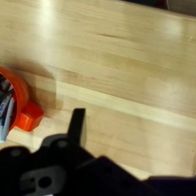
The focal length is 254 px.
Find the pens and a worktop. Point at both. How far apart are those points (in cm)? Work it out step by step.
Pens: pixel (7, 119), depth ~ 45.9 cm
Worktop: pixel (130, 69), depth ~ 47.9 cm
Offset across the image ~ 24.3 cm
Depth offset = 47.9 - 45.9 = 2.0 cm
Straight-line distance = sqrt(offset across the image**2 + depth offset**2) = sqrt(24.3**2 + 2.0**2) = 24.4 cm
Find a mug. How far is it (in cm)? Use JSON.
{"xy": [21, 86], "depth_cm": 47.2}
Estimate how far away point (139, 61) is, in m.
0.47
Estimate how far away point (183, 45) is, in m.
0.45
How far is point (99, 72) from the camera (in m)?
0.49
